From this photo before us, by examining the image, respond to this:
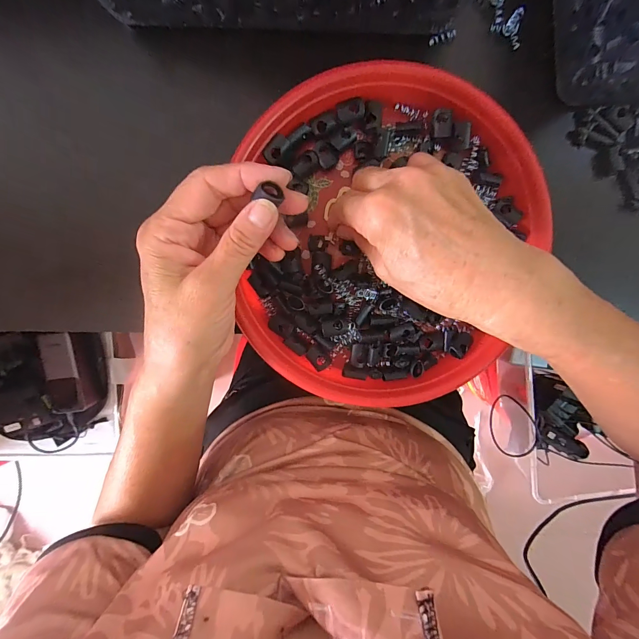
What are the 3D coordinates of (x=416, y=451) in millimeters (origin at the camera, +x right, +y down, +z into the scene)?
(90, 121, 306)

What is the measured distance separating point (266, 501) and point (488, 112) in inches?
12.75

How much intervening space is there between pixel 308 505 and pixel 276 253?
0.576ft

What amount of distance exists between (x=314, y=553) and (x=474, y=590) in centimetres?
9.5

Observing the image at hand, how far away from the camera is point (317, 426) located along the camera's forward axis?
0.313 metres

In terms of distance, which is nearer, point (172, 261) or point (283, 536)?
point (172, 261)

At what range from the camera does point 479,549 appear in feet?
0.720

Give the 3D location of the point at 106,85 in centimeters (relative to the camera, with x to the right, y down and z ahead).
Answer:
(-17.3, -19.0, 27.9)

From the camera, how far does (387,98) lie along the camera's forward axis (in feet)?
0.808

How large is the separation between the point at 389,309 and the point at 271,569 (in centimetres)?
19.1

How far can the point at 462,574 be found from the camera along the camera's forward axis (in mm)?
200

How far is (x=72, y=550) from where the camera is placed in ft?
0.781

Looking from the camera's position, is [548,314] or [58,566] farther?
[58,566]

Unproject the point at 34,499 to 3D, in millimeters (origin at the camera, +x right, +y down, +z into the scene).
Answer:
(-958, 605, 1141)

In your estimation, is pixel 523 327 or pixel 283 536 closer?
pixel 523 327

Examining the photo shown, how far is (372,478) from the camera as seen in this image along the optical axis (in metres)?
0.269

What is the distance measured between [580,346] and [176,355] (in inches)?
8.59

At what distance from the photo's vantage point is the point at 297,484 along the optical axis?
0.265 meters

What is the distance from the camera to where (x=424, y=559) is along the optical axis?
20.9 centimetres

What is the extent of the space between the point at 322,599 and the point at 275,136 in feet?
0.930

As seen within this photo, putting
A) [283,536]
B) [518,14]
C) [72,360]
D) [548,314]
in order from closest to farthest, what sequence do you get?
[548,314]
[283,536]
[518,14]
[72,360]

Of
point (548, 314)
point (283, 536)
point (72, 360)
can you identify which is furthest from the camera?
point (72, 360)

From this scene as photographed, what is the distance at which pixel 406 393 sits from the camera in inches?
10.47
